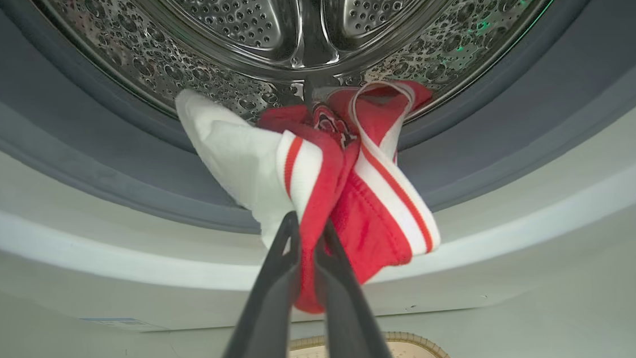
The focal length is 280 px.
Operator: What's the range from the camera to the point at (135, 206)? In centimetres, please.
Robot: In this image, the depth of the point at (135, 206) is roughly 15.7 cm.
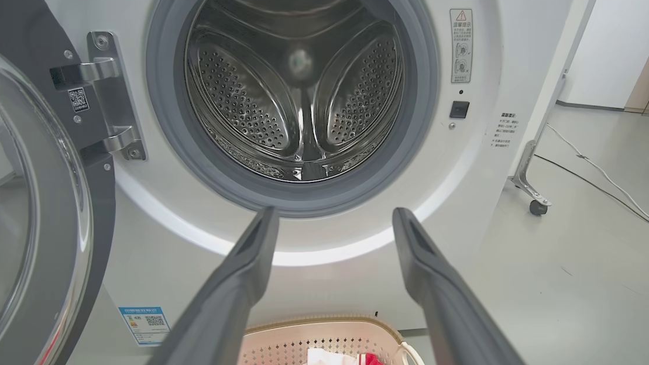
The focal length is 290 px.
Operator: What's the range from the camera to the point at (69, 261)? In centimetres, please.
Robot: In this image, the depth of the point at (69, 261) is roughly 19.1 cm.
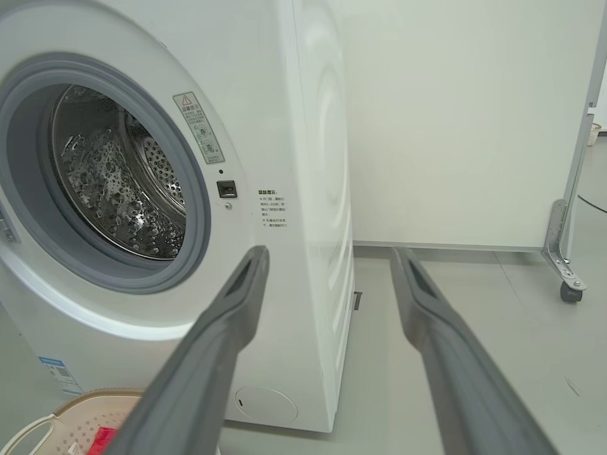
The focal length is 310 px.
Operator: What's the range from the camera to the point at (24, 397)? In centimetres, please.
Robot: In this image, the depth of the point at (24, 397) is roughly 66.8 cm.
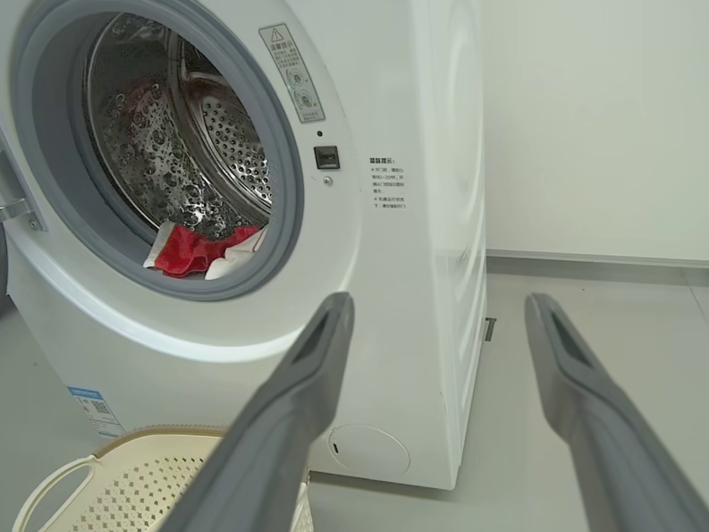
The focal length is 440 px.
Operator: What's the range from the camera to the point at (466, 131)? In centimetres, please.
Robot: In this image, the depth of the point at (466, 131) is roughly 56.6 cm.
